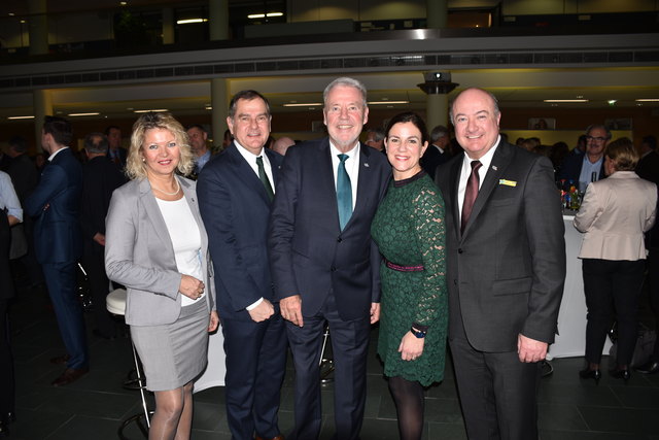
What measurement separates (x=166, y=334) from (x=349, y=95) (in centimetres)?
138

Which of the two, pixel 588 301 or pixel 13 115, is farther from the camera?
pixel 13 115

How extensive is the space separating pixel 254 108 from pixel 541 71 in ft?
34.4

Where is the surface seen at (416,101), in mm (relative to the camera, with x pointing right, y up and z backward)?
(2630, 3579, -14281)

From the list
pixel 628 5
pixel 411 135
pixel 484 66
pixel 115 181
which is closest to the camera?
pixel 411 135

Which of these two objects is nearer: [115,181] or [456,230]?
[456,230]

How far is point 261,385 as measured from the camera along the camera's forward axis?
261cm

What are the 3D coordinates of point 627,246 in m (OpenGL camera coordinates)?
(2.02, -0.18, -3.20)

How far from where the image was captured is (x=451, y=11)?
15.8 meters

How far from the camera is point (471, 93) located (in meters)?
2.06

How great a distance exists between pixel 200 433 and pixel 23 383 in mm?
1666

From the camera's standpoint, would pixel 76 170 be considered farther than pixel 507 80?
No

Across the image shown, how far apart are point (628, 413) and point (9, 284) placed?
3876mm

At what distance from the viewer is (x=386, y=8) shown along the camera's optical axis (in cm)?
1597

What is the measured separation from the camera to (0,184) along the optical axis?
2.98 metres

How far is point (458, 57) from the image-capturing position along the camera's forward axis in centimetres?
1025

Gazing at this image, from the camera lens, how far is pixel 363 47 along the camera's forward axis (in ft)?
34.2

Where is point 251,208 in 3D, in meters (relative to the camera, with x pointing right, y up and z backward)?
(-0.39, 0.06, -2.35)

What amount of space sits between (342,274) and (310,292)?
7.0 inches

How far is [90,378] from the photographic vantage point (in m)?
3.62

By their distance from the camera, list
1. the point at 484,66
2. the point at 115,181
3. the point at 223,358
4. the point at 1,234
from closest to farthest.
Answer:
the point at 1,234 → the point at 223,358 → the point at 115,181 → the point at 484,66

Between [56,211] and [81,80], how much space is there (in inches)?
410

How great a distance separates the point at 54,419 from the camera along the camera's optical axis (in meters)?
3.04
